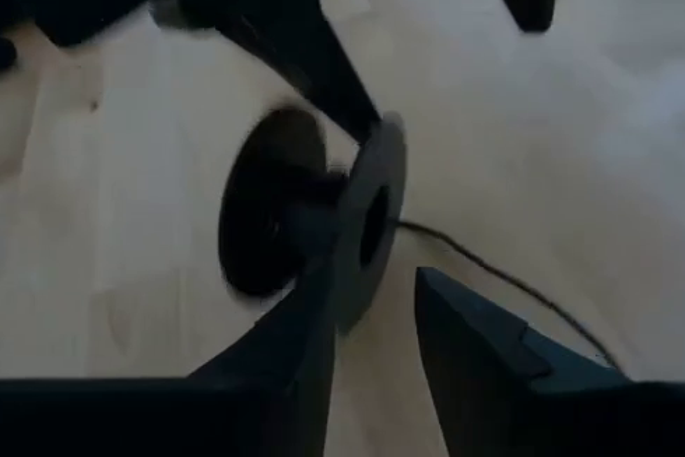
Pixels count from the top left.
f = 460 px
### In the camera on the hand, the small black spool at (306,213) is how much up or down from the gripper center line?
up 0.9 centimeters

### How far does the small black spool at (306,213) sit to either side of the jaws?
left 1.8 centimeters

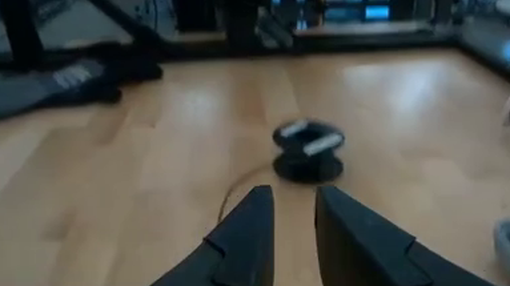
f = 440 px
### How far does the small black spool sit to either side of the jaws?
right 3.9 centimeters

